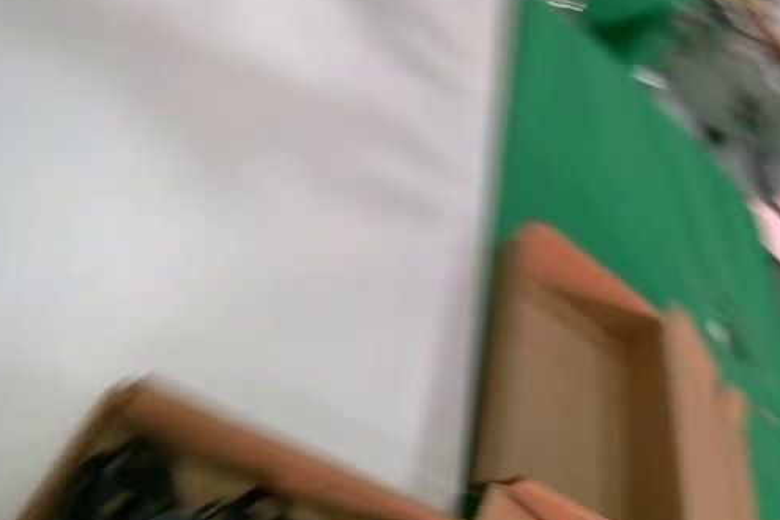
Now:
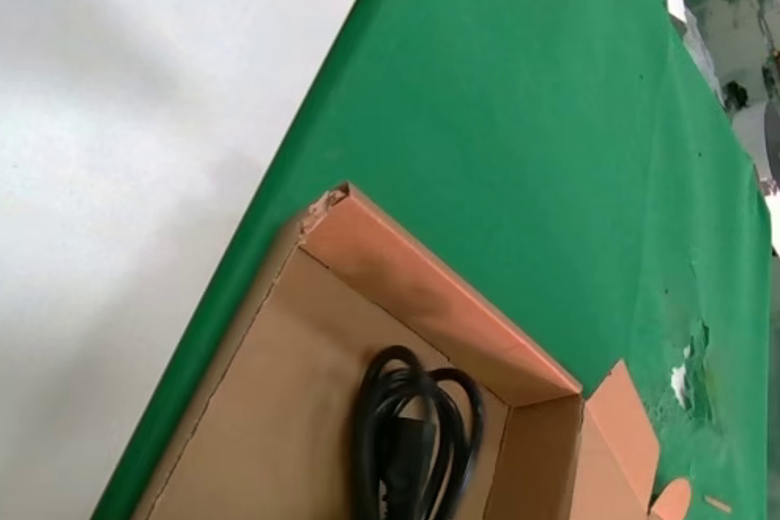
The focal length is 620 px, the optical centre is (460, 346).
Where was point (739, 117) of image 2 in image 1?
[722, 155]
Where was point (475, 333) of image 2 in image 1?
[600, 292]
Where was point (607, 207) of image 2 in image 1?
[646, 226]
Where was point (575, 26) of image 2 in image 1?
[599, 119]
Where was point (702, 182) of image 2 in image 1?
[703, 203]
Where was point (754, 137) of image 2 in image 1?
[738, 170]
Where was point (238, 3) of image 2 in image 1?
[453, 147]
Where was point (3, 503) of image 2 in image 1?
[444, 364]
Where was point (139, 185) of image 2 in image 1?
[445, 235]
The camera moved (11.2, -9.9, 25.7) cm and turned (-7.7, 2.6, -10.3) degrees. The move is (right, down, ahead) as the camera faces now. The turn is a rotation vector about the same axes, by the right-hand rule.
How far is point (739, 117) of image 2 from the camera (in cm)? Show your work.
Match in image 1: (722, 155)
Lens distortion: small
Corrected for the turn = (722, 155) rotated by (7.7, -2.6, 10.3) degrees = (739, 115)
Parallax in y = 115 - 117 = -2 px, too small to triangulate
Depth by eye ≈ 277.6 cm
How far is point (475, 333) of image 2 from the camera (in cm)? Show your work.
Match in image 1: (600, 292)
Lens distortion: small
Corrected for the turn = (600, 292) rotated by (7.7, -2.6, 10.3) degrees = (588, 232)
Parallax in x = 588 - 475 = 113 px
Pixels from centre = 588 - 460 = 128 px
Depth = (focal length · move right - pixels from centre · move ahead) / parallax = (620 · 11.2 - 128 · 25.7) / 113 = (6944 - 3289.6) / 113 = 3654.4 / 113 = 32.3 cm
